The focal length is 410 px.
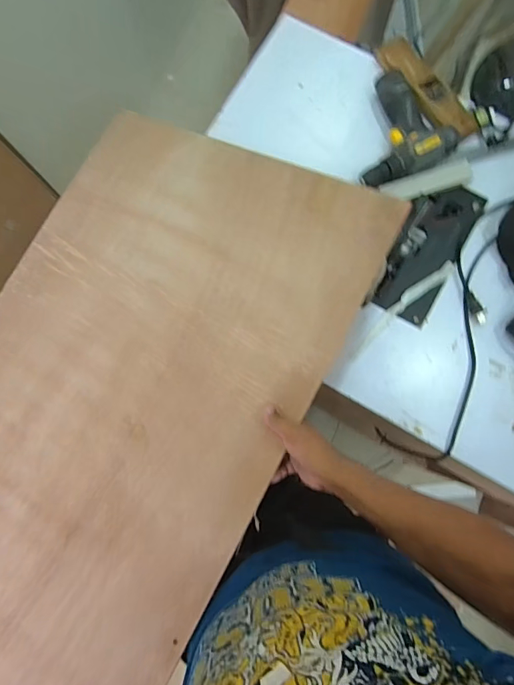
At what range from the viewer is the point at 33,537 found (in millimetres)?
624

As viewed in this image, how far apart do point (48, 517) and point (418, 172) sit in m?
0.847

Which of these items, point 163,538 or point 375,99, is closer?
point 163,538

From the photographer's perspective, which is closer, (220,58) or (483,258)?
(483,258)

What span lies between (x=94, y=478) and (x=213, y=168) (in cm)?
56.0

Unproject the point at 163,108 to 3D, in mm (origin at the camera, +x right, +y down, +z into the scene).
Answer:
(-409, -1026, 1778)

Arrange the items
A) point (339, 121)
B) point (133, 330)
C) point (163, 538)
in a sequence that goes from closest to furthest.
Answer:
point (163, 538) < point (133, 330) < point (339, 121)

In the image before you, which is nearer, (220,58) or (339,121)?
(339,121)

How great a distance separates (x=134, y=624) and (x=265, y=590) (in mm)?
284

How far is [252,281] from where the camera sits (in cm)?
65.9

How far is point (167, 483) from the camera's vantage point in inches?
23.84

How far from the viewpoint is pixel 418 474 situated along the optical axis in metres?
1.542

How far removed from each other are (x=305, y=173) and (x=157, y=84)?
1452mm

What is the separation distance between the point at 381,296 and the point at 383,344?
0.275 ft

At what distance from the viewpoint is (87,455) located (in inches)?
25.43

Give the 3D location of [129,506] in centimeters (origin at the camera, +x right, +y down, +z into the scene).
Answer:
(-19.1, 24.6, 61.0)

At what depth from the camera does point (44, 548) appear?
2.015 ft

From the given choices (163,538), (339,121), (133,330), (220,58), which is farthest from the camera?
(220,58)

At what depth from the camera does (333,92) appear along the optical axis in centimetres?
77.0

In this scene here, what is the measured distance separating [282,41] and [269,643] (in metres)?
0.942

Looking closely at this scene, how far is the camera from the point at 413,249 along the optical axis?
0.764 metres

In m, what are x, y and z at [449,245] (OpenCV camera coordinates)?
(0.344, -0.174, 0.725)

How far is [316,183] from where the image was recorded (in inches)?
26.50
